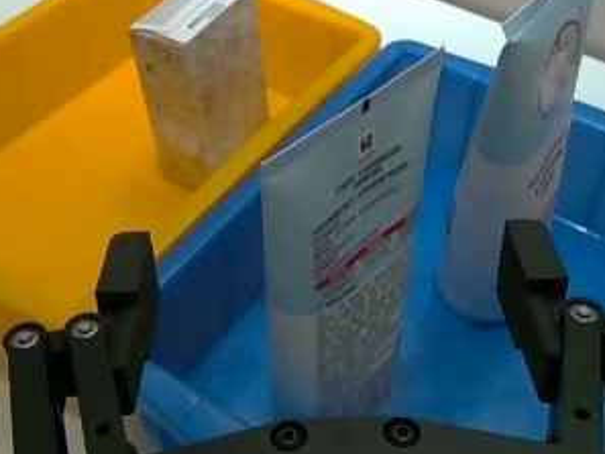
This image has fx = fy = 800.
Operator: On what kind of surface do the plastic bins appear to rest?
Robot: The bins appear to rest on a pale, light-coloured surface.
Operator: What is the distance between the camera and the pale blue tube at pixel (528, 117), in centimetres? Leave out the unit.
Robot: 28.3
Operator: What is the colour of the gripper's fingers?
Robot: The gripper's fingers are black.
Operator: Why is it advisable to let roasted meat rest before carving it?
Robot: Resting allows the meat to retain more of its juices when it is carved.
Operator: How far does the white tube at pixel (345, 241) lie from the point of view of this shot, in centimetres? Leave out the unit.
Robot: 24.2
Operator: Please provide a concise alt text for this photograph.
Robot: A robotic gripper is positioned over plastic bins containing upright tubes and a small box.
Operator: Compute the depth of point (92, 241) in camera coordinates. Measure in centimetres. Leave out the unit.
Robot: 42.1
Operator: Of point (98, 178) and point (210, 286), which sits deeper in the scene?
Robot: point (98, 178)
